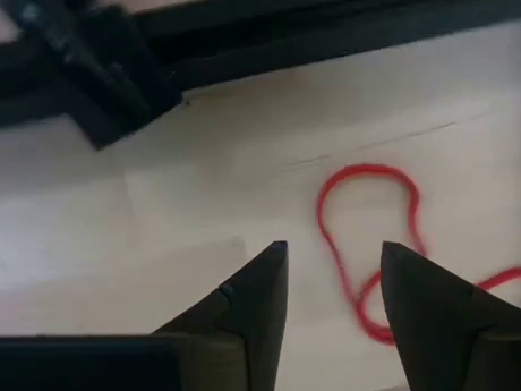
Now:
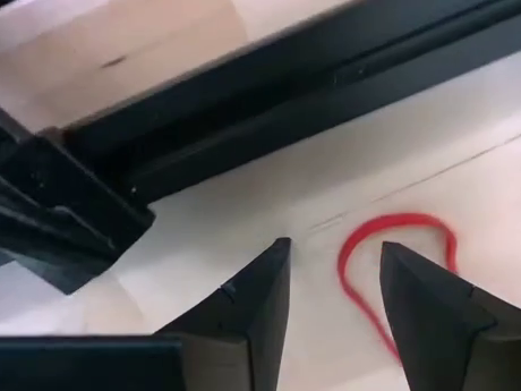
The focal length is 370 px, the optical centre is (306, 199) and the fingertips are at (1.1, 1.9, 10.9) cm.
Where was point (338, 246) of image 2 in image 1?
[318, 186]
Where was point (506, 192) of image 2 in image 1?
[464, 163]
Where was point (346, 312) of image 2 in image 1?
[316, 250]
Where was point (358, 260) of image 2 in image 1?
[333, 201]
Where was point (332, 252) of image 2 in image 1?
[313, 190]
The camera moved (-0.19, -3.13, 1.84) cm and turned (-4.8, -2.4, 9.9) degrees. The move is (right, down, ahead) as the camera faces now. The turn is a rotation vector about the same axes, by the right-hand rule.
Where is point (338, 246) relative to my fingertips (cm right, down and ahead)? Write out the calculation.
In image 1: (318, 186)
Lens distortion: small
With the camera's turn undone = (318, 186) rotated by (4.8, 2.4, -9.9) degrees = (328, 152)
Disparity in y = 152 - 246 = -94 px
Pixels from centre = 152 - 199 = -47 px
Depth = (focal length * move down - pixels from centre * move ahead) / disparity = (370 * (-3.13) - (-47) * 1.84) / (-94) = (-1158.1 - (-86.48)) / (-94) = -1071.62 / (-94) = 11.4 cm
Right of the camera = (x - centre x) * depth / focal length = (338 - 306) * 11.4 / 370 = 1.0 cm
Down from the camera = (y - centre y) * depth / focal length = (246 - 199) * 11.4 / 370 = 1.4 cm
Offset = (right, down, depth) - fingertips = (1.0, 1.4, 11.4) - (1.1, 1.9, 10.9) = (-0.1, -0.5, 0.5) cm
Between the fingers? maybe
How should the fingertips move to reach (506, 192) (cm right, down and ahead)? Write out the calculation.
In image 1: (464, 163)
Lens distortion: small
With the camera's turn undone = (464, 163) rotated by (4.8, 2.4, -9.9) degrees = (474, 101)
Disparity in y = 101 - 192 = -91 px
Pixels from centre = 101 - 199 = -98 px
Depth = (focal length * move down - pixels from centre * move ahead) / disparity = (370 * (-3.13) - (-98) * 1.84) / (-91) = (-1158.1 - (-180.32)) / (-91) = -977.78 / (-91) = 10.7 cm
Right of the camera = (x - centre x) * depth / focal length = (506 - 306) * 10.7 / 370 = 5.8 cm
Down from the camera = (y - centre y) * depth / focal length = (192 - 199) * 10.7 / 370 = -0.2 cm
Offset = (right, down, depth) - fingertips = (5.8, -0.2, 10.7) - (1.1, 1.9, 10.9) = (4.7, -2.1, -0.2) cm
Between the fingers? no
